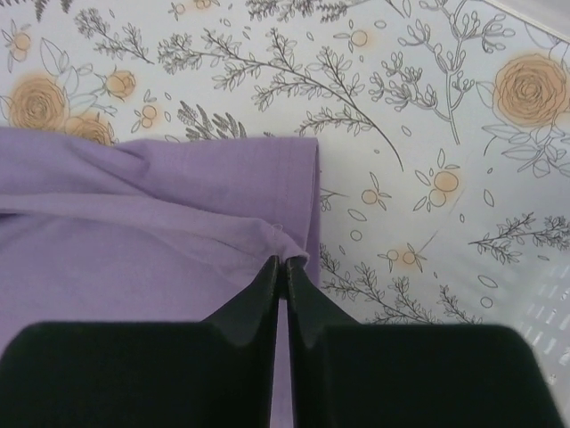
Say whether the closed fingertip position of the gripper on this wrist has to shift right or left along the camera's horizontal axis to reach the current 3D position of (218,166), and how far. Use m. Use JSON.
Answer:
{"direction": "left", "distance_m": 0.037}

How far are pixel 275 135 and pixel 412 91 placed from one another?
80 mm

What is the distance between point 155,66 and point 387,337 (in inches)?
8.75

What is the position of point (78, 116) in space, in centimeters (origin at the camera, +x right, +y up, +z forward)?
(-12.8, 6.3, 21.5)

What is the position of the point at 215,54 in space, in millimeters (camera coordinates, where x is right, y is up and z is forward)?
(-41, 96, 205)

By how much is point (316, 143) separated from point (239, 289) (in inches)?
3.74

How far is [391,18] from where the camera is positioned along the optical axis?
19.4 centimetres

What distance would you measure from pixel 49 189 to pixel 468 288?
0.25 meters

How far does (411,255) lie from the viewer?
19.4 cm

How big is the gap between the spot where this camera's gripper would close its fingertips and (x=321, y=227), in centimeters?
5.6

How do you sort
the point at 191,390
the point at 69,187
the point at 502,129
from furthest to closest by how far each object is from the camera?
the point at 69,187 → the point at 502,129 → the point at 191,390

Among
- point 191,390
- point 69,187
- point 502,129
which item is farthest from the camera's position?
point 69,187

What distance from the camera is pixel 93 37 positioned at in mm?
214

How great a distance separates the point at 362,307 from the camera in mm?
197

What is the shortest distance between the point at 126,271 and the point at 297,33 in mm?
174

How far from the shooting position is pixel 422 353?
0.03 metres

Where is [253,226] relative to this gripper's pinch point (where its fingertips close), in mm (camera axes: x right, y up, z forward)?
(-16, 14, 46)

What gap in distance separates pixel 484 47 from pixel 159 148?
0.623ft

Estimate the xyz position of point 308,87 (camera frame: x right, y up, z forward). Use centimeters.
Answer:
(1.3, 7.4, 19.9)

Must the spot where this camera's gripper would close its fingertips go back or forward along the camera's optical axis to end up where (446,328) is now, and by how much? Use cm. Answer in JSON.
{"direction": "back", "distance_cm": 11.6}

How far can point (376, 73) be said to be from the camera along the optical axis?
195 millimetres

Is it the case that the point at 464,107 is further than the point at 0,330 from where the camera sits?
No

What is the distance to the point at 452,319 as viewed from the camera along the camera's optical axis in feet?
0.63

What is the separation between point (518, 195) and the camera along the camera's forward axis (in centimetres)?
18.7

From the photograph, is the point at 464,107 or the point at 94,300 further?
the point at 94,300

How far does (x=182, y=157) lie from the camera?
201mm

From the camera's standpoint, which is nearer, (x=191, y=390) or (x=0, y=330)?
(x=191, y=390)
